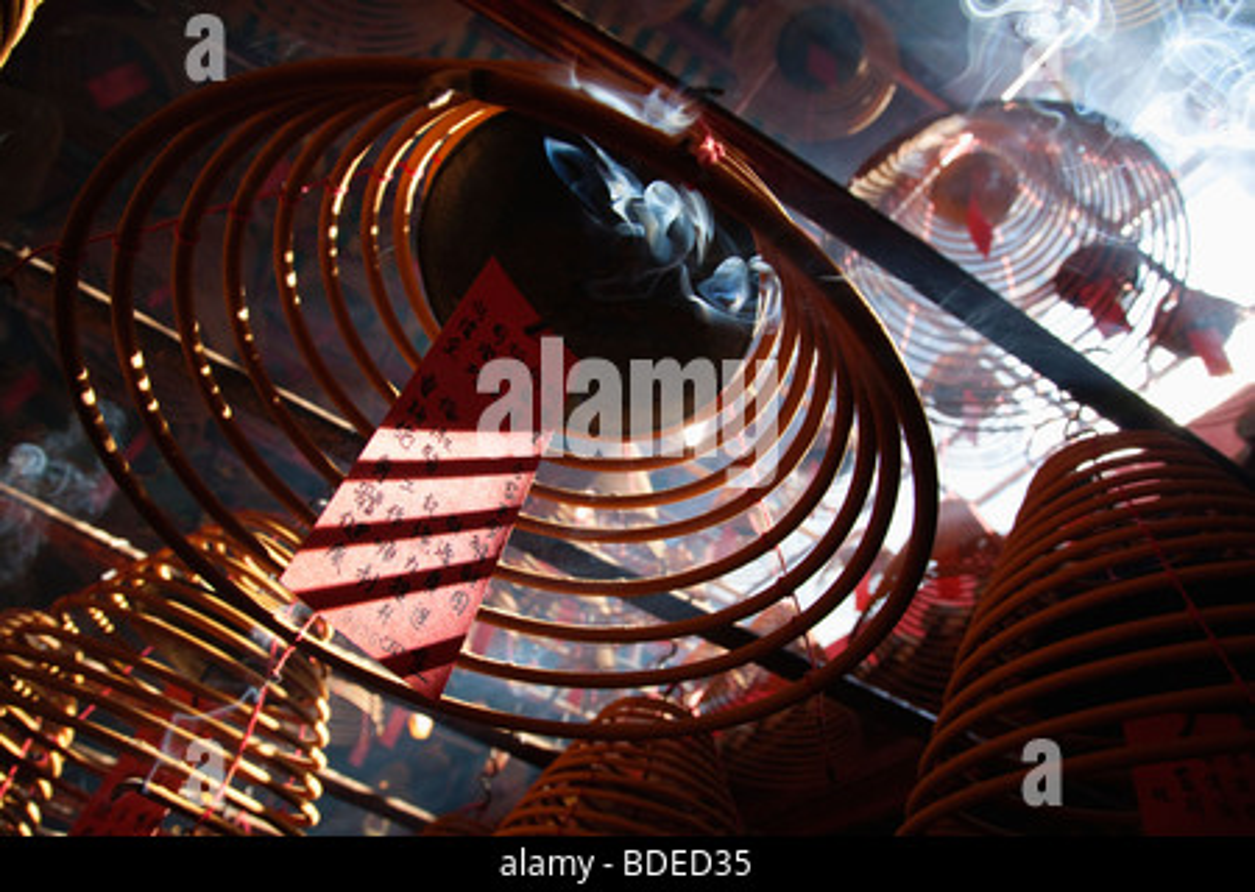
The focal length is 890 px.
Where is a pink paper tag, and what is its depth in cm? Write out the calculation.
Position in the image: (433, 497)
Endpoints: (366, 653), (517, 291)
Size in the image = √((517 − 366)² + (653 − 291)²) = 392 px
Actual size ≈ 22.3 cm
Distance from the camera = focal length × actual size ÷ size in the image = 890 × 22.3 ÷ 392 = 50.6 cm
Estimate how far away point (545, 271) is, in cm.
55.2
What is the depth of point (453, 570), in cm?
51.1
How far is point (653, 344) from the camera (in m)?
0.566
